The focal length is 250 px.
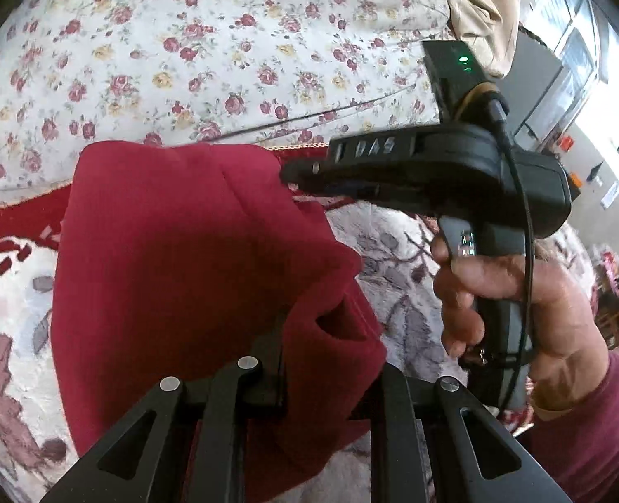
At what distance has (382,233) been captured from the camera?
0.28 meters

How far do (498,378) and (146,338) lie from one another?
0.18m

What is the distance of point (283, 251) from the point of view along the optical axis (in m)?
0.14

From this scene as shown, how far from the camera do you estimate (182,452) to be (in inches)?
1.98

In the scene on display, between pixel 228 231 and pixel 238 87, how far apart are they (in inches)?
9.42

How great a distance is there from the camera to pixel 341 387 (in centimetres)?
6.9

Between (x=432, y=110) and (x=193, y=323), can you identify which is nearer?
(x=193, y=323)

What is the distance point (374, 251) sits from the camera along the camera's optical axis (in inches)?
10.00

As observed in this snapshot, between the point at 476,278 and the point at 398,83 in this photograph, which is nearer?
the point at 476,278

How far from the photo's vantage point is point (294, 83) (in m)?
0.30

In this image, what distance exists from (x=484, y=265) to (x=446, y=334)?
0.129 feet

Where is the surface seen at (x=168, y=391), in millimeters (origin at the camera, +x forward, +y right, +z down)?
(64, -45, 45)

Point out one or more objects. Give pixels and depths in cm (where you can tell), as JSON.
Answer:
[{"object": "rose-printed sheet", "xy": [187, 69], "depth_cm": 22.8}, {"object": "plush red-and-white patterned blanket", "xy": [5, 357]}]

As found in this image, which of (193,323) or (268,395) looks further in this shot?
(193,323)

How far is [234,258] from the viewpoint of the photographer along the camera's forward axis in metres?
0.14

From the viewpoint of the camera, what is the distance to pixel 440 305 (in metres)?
0.23

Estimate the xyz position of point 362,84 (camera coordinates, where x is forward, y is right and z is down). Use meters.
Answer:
(0.355, 0.089, -0.281)

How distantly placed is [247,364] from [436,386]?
6.4cm
